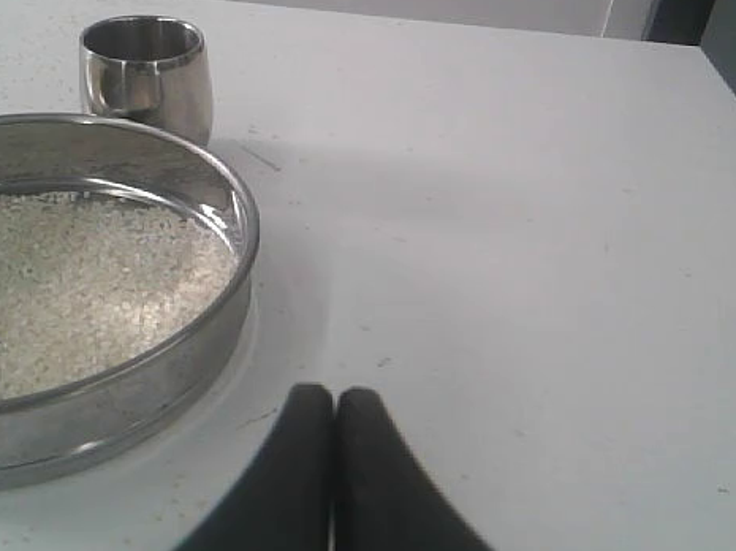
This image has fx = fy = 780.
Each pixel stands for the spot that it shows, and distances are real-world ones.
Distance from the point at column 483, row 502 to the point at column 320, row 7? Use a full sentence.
A straight line from the point at column 320, row 7 to the point at column 483, row 502 would be 880 millimetres long.
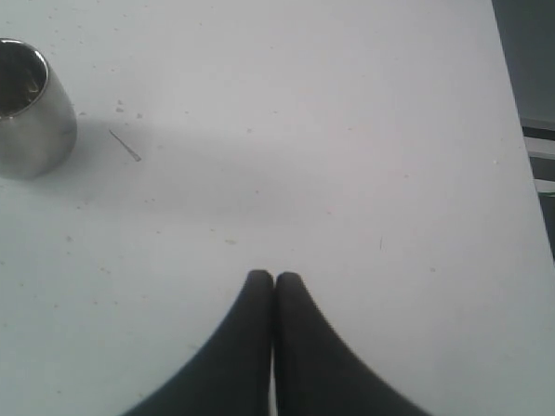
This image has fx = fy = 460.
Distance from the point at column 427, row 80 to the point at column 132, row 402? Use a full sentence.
A straight line from the point at column 132, row 402 to the point at column 427, row 80 would be 381 millimetres long.
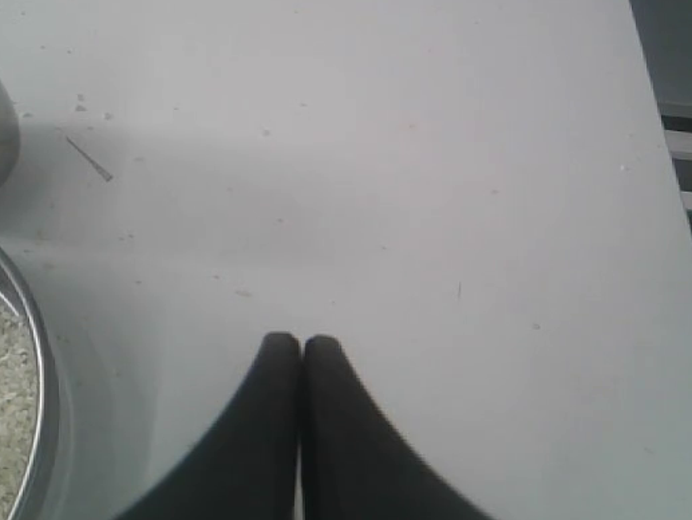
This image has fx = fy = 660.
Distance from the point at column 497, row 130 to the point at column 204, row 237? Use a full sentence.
A straight line from the point at column 204, row 237 to the point at column 497, row 130 would be 198 millimetres long.
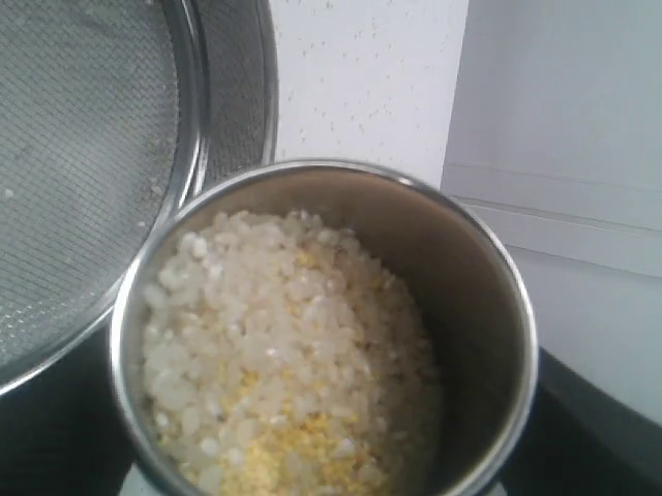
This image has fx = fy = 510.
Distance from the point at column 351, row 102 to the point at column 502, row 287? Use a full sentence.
A straight line from the point at column 502, row 287 to the point at column 351, row 102 would be 273 millimetres long.
